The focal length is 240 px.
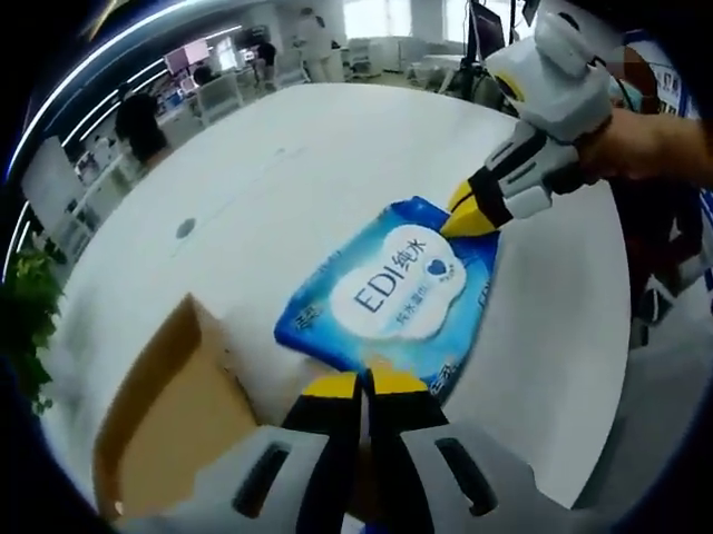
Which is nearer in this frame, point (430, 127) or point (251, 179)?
point (251, 179)

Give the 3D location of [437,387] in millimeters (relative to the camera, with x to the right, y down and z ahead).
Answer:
(44, 75, 126)

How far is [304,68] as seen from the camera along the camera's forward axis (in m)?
2.246

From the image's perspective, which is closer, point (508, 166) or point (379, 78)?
point (508, 166)

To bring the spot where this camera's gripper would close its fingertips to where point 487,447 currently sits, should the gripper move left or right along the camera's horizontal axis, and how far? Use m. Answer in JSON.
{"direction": "right", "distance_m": 0.036}

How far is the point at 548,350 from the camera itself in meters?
0.151

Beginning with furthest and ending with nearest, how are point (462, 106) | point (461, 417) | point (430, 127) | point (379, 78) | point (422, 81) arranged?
point (379, 78) > point (422, 81) > point (462, 106) > point (430, 127) > point (461, 417)

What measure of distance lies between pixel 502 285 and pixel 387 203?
15.3 centimetres

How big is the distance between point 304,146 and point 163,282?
0.317 meters

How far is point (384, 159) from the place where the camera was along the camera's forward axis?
0.315 metres

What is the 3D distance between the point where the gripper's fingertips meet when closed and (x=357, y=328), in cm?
2.2

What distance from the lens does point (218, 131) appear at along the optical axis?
0.536 meters

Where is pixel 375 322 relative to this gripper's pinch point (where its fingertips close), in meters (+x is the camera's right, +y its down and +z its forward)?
(0.009, -0.015, 0.021)

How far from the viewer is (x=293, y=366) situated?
0.556ft

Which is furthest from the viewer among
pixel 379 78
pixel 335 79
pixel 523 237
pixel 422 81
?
pixel 379 78

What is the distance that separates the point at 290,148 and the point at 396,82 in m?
3.861

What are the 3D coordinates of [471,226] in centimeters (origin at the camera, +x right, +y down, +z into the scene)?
(8.2, -3.0, 16.7)

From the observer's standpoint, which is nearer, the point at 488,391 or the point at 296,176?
the point at 488,391

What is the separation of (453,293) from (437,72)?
7.831ft

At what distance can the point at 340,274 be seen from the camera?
165 mm

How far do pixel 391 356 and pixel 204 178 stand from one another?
467 millimetres

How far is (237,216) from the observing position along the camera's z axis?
279 mm

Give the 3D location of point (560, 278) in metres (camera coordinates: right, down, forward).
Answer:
(0.208, 0.014, 0.186)

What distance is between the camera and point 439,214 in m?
0.195

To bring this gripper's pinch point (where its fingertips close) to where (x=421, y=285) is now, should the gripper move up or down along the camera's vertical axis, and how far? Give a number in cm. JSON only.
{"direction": "up", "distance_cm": 3.7}

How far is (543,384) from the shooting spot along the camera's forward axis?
13.6 cm

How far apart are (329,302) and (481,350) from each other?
125mm
